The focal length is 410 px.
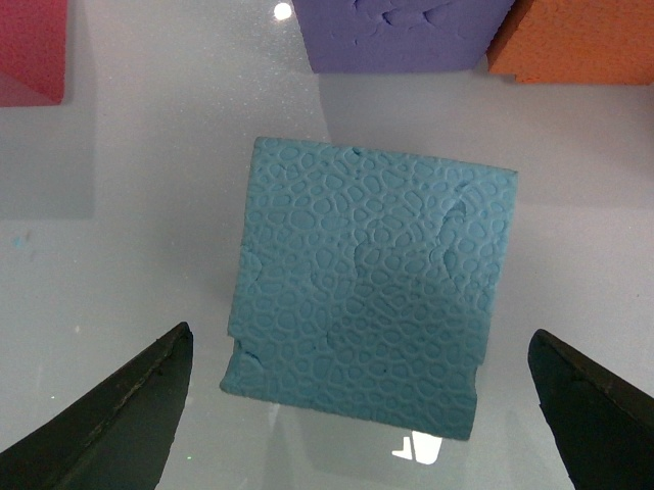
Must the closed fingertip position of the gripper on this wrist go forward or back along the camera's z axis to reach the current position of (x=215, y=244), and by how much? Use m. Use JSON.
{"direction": "forward", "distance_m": 0.056}

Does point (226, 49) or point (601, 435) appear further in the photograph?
point (226, 49)

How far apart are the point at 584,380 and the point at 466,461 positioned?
0.256 ft

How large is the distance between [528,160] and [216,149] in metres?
0.115

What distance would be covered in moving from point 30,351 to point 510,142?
0.665 feet

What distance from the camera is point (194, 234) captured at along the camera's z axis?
0.512ft

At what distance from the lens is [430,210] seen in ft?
0.295

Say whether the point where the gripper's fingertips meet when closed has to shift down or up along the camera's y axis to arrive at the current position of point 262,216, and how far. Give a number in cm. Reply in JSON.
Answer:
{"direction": "up", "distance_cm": 3.0}

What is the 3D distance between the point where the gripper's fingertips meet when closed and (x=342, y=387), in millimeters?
14

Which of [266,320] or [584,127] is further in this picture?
[584,127]

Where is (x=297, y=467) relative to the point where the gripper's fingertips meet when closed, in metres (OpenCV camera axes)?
(-0.019, 0.057, 0.048)

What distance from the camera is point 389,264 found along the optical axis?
90 millimetres

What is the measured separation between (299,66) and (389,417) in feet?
0.414

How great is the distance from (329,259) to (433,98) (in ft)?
0.290

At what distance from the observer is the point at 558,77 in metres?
0.131

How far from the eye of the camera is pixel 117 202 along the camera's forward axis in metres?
0.159

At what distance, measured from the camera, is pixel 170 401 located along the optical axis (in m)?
0.087

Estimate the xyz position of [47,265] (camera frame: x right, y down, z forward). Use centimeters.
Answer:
(-11.3, 0.7, 16.3)

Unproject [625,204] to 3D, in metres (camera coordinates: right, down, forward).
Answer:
(0.106, -0.016, 0.143)

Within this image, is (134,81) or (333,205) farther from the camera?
(134,81)

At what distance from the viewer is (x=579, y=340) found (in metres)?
0.142

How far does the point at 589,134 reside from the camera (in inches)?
5.66

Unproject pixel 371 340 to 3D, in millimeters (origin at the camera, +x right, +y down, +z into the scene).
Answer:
(10, 20, 90)

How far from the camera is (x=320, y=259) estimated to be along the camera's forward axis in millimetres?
91

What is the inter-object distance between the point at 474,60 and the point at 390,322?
93 millimetres
